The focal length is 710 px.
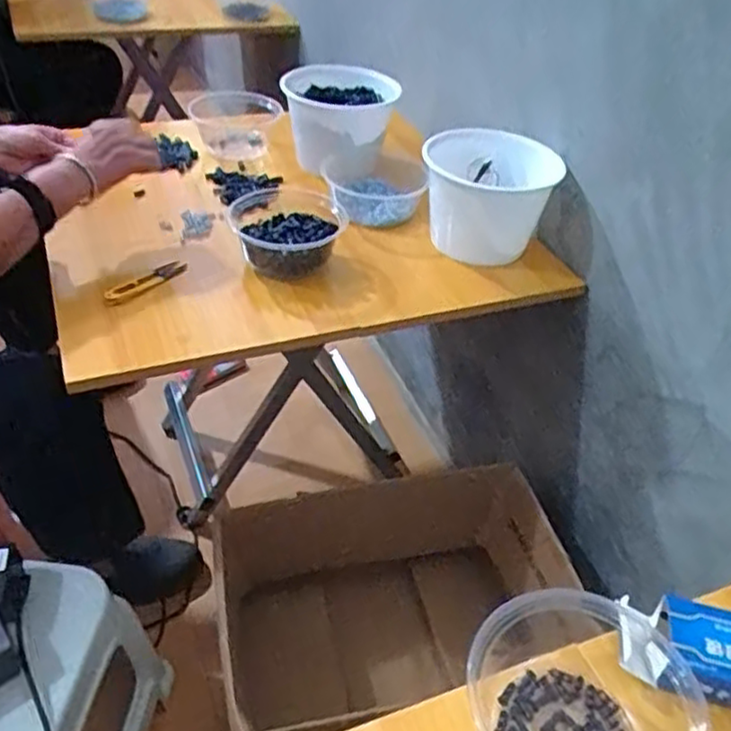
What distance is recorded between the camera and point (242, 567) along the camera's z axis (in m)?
1.007

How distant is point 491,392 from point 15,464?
0.743m

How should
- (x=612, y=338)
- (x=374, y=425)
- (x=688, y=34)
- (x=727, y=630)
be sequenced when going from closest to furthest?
(x=727, y=630) < (x=688, y=34) < (x=612, y=338) < (x=374, y=425)

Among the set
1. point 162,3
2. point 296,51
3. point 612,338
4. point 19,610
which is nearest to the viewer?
point 19,610

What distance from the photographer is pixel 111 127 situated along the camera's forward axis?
0.845 metres

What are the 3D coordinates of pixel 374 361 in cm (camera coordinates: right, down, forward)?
(1.6, -0.8, 137.3)

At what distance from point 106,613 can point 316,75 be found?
30.03 inches

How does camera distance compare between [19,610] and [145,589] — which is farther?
[145,589]

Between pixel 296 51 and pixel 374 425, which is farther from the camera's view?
pixel 296 51

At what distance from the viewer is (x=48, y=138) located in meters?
1.065

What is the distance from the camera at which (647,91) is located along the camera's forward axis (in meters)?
0.727

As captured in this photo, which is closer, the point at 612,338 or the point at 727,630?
the point at 727,630

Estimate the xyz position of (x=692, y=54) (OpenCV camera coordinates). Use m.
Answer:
(0.308, -0.292, 0.667)

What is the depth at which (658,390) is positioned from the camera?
0.784 metres

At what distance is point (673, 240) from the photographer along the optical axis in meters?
0.740

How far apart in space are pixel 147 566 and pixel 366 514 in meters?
0.321

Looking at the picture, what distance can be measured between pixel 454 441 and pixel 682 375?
59.6cm

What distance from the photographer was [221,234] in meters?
0.942

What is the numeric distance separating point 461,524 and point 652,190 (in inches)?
20.75

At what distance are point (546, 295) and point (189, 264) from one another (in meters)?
0.435

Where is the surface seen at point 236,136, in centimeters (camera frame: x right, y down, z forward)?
(-21.1, -37.5, 116.5)

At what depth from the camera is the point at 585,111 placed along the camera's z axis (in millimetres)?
813

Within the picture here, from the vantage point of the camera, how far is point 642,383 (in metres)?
0.804
